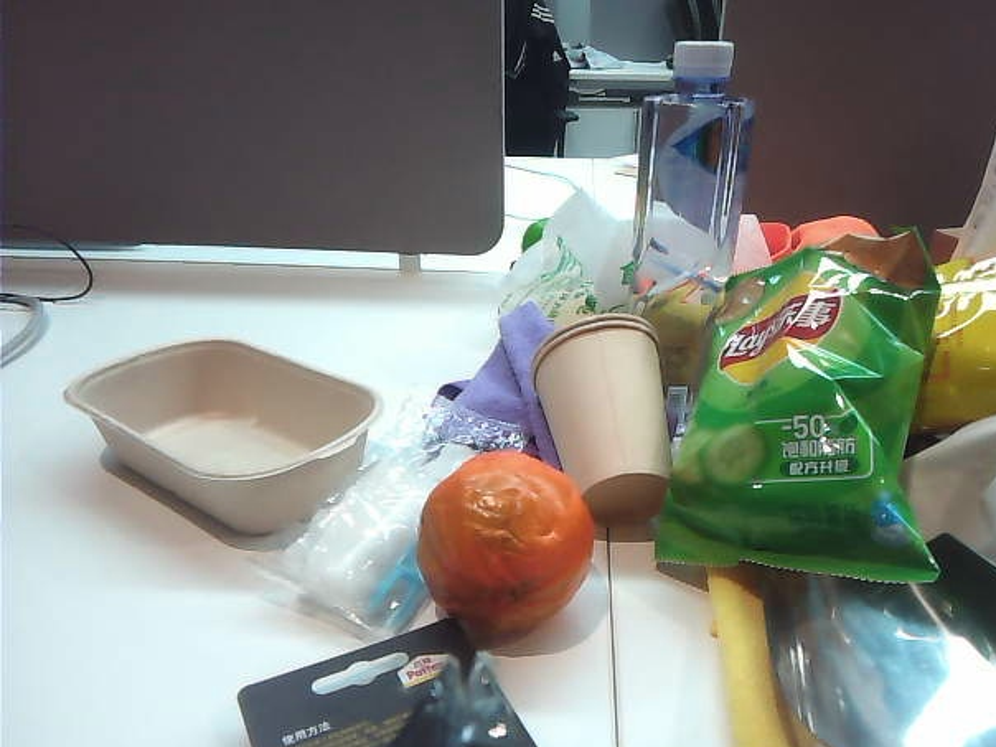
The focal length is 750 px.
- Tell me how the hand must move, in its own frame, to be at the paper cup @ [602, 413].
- right 3.8 centimetres; down 11.6 centimetres; forward 27.1 centimetres
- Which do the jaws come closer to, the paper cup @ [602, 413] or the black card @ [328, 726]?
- the black card
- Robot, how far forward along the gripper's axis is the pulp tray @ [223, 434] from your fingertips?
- around 34.1 centimetres
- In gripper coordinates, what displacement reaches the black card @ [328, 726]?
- left 6.9 centimetres; down 15.6 centimetres; forward 11.5 centimetres
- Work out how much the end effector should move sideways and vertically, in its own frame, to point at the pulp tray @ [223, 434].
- left 19.7 centimetres; down 17.3 centimetres
